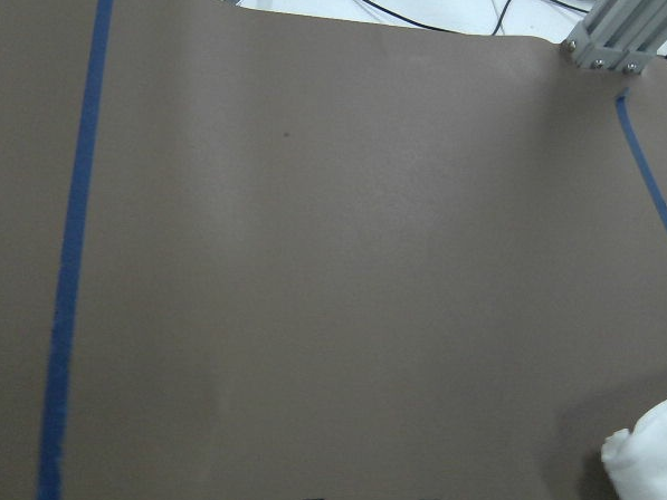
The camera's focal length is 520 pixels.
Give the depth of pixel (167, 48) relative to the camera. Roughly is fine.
353 millimeters

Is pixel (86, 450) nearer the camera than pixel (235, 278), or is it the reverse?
Pixel (86, 450)

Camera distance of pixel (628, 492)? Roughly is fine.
278 millimeters

